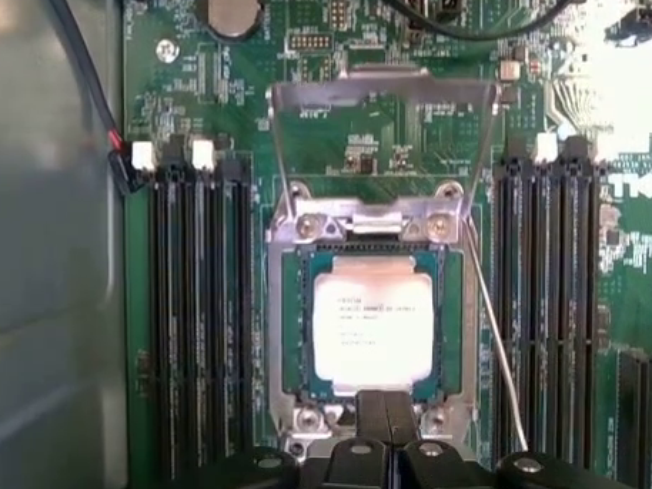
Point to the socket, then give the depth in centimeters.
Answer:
[287,334], 20.5 centimeters

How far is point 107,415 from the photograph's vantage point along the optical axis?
0.203m

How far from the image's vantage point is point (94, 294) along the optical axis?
0.625ft

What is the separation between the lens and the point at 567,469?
100 millimetres

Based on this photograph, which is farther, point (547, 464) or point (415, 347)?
point (415, 347)

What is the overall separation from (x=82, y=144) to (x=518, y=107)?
0.150 metres

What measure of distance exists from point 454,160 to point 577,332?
0.077 m

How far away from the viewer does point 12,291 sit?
5.67 inches

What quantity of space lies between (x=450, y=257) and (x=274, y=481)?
12.2 centimetres

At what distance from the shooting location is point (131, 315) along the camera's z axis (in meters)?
0.209

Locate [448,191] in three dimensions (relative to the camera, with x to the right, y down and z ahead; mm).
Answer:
(45, -19, 204)

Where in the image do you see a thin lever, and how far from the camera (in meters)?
(498, 348), 0.185 meters

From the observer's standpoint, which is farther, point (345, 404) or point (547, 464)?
point (345, 404)

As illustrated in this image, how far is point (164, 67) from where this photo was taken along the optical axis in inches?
8.16

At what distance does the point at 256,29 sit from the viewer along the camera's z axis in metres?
0.203

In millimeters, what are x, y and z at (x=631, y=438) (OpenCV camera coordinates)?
(112, 71, 201)

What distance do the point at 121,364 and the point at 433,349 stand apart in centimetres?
11.5

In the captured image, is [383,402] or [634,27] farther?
[634,27]

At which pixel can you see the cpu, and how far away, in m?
(373,318), 0.198 m

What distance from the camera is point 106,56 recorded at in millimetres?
200
